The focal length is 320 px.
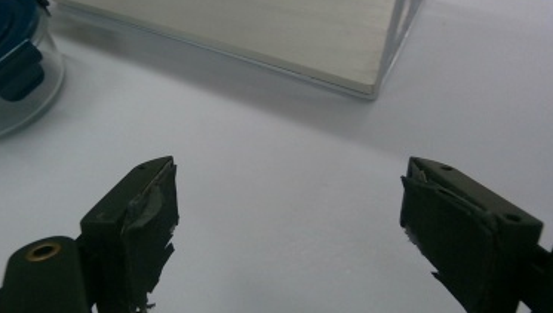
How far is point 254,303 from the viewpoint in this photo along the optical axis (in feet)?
0.595

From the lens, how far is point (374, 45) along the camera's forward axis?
27.1 centimetres

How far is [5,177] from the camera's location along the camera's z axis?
243 millimetres

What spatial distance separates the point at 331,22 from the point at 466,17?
12.3 centimetres

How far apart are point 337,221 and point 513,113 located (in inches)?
6.09

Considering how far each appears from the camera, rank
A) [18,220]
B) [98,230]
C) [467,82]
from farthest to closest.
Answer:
[467,82] > [18,220] > [98,230]

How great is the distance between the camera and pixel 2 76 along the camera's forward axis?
222 mm

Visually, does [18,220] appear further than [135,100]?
No

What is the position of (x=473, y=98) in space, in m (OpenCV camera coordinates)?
(0.148, -0.043, 0.249)

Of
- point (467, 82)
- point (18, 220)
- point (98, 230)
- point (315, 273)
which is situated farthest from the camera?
point (467, 82)

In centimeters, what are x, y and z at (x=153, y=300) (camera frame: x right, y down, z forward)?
(-7.3, 8.5, 18.5)

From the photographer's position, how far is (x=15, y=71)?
22.9cm

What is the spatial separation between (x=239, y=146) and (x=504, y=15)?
26.5 cm

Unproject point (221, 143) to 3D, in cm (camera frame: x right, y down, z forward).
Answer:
(-4.2, -1.0, 24.6)

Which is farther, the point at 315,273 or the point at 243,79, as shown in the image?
the point at 243,79

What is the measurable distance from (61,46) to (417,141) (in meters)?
0.359

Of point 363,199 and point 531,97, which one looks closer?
point 363,199

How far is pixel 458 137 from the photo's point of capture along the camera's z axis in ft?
0.759

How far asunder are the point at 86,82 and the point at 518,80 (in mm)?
368

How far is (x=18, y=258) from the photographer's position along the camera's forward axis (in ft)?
0.190

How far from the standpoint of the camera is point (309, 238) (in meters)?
0.200

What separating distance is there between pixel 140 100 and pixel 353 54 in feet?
0.613

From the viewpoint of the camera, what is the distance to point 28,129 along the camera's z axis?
0.268m
